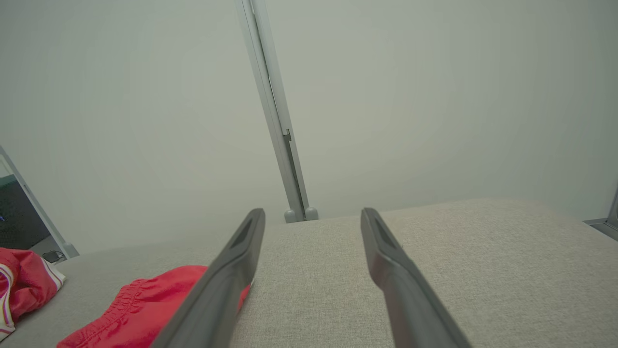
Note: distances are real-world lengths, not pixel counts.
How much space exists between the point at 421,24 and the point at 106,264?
0.849 meters

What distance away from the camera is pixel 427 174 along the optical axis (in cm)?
67.7

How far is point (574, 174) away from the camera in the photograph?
24.38 inches

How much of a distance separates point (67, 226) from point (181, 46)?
33.24 inches

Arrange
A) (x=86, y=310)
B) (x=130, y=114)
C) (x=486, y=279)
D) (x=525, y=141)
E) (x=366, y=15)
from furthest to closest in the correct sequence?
(x=130, y=114) → (x=525, y=141) → (x=366, y=15) → (x=86, y=310) → (x=486, y=279)

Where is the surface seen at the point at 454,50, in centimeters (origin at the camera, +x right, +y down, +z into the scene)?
(34.2, -33.7, 54.7)

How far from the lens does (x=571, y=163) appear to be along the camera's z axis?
0.609m

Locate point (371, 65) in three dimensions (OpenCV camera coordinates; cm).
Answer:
(15.5, -31.7, 58.3)

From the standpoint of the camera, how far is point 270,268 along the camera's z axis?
0.332m

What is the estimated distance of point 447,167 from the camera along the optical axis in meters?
0.663

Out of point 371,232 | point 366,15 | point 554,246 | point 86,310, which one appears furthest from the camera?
point 366,15

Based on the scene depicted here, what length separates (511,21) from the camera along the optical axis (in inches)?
19.94

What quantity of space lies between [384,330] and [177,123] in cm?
73.8

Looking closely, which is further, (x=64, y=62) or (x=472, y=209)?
(x=64, y=62)

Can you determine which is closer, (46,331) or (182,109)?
(46,331)

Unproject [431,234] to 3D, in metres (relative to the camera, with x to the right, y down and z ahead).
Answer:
(0.177, 0.058, 0.342)

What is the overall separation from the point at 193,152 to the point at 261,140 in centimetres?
21.9

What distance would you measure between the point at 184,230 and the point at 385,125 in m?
0.754

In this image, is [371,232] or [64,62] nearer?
[371,232]

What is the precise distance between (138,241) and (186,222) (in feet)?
0.775

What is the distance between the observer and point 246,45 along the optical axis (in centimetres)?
59.7

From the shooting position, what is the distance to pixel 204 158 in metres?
0.731

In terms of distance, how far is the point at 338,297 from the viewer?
0.865 ft
